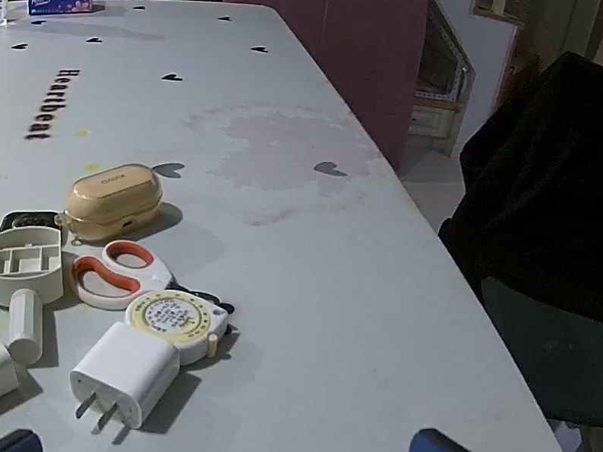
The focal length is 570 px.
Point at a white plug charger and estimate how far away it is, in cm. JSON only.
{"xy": [127, 371], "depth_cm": 27.0}
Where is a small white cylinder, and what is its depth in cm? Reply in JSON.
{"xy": [25, 344], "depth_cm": 28.8}
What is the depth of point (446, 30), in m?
1.97
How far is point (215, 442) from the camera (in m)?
0.27
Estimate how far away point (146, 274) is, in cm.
35.6
